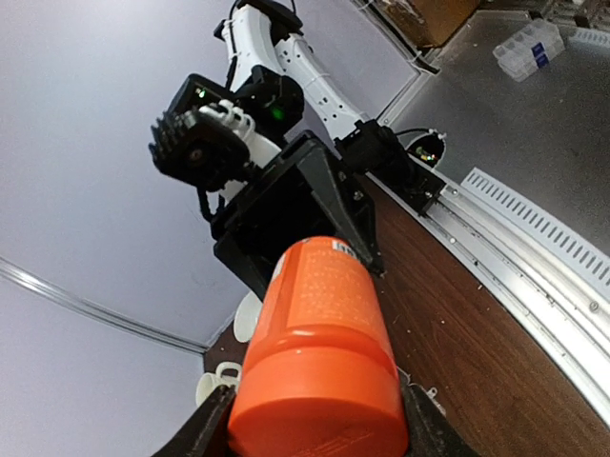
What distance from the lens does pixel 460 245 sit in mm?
430

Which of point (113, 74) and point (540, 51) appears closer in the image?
point (540, 51)

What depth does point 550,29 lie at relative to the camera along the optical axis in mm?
373

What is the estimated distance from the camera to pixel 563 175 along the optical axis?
335mm

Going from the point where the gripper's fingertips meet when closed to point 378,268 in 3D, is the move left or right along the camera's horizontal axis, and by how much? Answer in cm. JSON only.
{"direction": "right", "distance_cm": 3.2}

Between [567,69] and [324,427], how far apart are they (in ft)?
2.005

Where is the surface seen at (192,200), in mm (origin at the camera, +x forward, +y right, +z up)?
(709, -284, 89)

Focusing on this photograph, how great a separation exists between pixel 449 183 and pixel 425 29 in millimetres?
432

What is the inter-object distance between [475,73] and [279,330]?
2.173 feet

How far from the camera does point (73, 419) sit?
0.497m

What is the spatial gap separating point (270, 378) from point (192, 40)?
0.662m

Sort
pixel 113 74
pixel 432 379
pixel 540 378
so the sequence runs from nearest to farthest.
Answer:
pixel 540 378, pixel 432 379, pixel 113 74

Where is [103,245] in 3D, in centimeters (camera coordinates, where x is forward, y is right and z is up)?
(69.3, -53.2, -1.7)

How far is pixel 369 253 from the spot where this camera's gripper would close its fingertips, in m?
0.083

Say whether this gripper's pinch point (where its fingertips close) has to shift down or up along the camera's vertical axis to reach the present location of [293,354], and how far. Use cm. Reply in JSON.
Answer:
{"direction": "up", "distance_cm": 2.2}

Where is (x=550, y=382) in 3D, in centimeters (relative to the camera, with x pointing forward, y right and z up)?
(25.8, 25.6, -15.6)

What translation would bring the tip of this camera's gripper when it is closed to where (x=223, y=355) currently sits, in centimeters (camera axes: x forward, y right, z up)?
(71.3, -24.5, -26.4)

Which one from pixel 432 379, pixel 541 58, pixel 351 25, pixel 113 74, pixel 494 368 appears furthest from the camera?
pixel 351 25

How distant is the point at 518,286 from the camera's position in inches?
13.29

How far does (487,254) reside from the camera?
388 mm

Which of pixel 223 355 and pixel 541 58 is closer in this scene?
pixel 541 58

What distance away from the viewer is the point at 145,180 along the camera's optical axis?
25.54 inches

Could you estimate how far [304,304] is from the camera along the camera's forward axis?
0.102 m

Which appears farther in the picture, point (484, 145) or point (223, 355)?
point (223, 355)

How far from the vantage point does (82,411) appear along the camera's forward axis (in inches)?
20.76

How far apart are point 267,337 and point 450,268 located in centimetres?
39.5

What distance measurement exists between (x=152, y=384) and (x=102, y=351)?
164mm
